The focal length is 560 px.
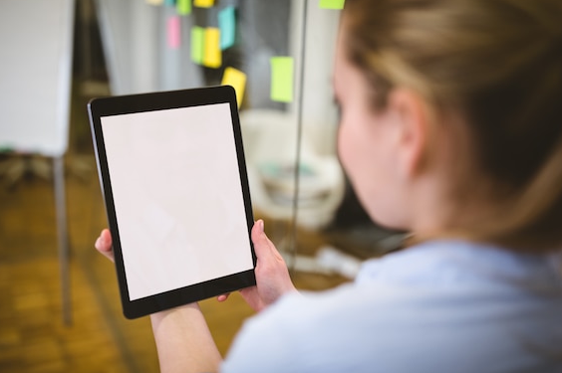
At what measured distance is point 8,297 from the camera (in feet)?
7.48

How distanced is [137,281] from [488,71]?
52cm

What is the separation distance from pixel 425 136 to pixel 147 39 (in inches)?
77.4

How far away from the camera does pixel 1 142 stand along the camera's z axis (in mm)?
2047

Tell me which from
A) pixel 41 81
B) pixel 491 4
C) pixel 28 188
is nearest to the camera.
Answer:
pixel 491 4

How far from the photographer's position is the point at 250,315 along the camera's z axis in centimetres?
158

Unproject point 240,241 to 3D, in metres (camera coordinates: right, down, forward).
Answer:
(-0.06, 0.08, 0.80)

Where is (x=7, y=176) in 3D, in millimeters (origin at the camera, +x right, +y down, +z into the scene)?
(-1777, -65, 3624)

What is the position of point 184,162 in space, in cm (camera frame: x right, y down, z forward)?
(-13, -3, 78)

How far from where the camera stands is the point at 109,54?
2.26 metres

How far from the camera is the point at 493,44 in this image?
0.44 m

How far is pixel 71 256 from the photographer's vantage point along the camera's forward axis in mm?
2715

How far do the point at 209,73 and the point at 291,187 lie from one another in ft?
2.98

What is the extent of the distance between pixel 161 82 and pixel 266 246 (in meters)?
1.46

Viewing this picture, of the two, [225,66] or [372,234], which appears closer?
[225,66]

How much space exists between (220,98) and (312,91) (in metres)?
1.64

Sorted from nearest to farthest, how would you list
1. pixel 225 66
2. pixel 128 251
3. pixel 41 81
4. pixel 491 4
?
pixel 491 4 < pixel 128 251 < pixel 225 66 < pixel 41 81

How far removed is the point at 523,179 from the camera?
47 cm

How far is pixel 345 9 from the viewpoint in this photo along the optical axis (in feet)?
1.73

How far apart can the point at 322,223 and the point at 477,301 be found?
2.44 m

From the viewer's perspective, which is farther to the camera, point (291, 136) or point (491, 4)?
point (291, 136)

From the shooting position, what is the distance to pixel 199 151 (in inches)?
30.8

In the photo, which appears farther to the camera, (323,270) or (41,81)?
(323,270)
